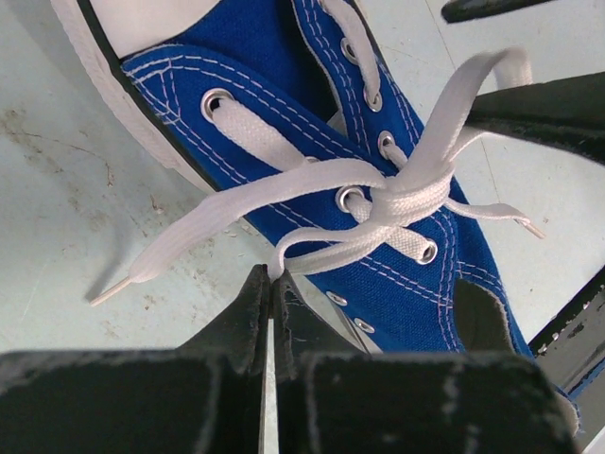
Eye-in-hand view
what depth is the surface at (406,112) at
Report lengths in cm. approx. 14.3 centimeters
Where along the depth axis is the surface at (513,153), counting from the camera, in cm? approx. 23.3 centimeters
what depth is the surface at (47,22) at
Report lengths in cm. approx. 12.5 centimeters
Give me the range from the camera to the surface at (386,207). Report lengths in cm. approx. 11.7 centimeters
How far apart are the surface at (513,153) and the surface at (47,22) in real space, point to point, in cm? approx. 22.8 centimeters
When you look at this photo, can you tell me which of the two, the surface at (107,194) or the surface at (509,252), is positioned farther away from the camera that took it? the surface at (509,252)
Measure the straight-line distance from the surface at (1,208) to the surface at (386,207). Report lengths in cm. approx. 12.5 centimeters
